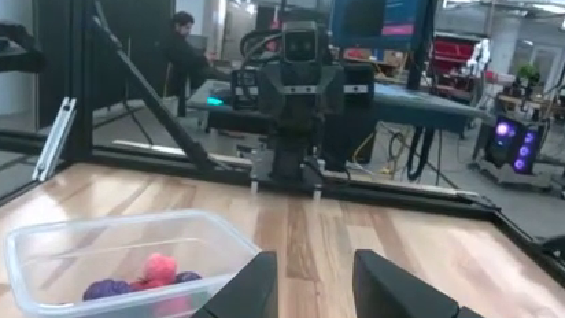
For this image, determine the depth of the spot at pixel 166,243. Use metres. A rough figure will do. 0.4
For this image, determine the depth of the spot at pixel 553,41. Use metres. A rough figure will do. 4.8
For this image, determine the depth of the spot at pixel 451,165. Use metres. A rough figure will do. 4.8
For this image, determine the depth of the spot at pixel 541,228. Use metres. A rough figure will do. 3.4
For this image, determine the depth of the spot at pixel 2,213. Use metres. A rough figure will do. 0.5
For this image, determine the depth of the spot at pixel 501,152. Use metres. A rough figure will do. 4.5
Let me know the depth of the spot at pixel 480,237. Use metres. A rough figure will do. 0.7
